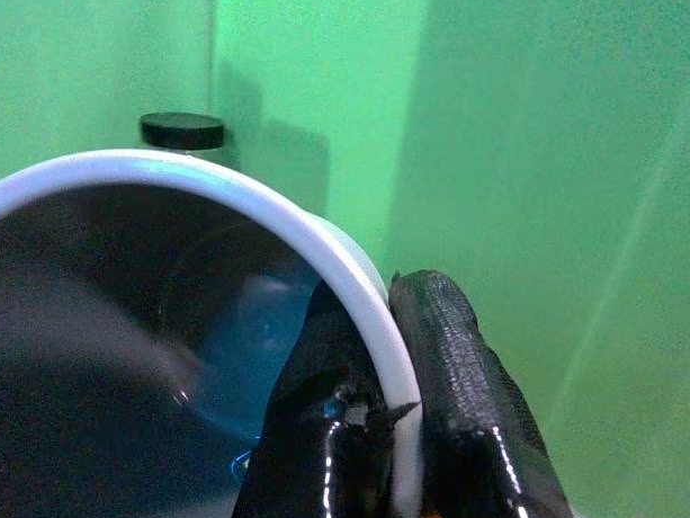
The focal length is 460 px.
Guess how far the spot at [247, 362] is from the lens.
1. 60 mm 2. 126 mm 3. 28 mm

2

Depth check: is the spot at [198, 310] in front of the spot at [15, 197] from the camera's point of view?
1. No 2. Yes

1

the spot at [178, 355] vs the spot at [108, 177], which is further away
1. the spot at [178, 355] 2. the spot at [108, 177]

1

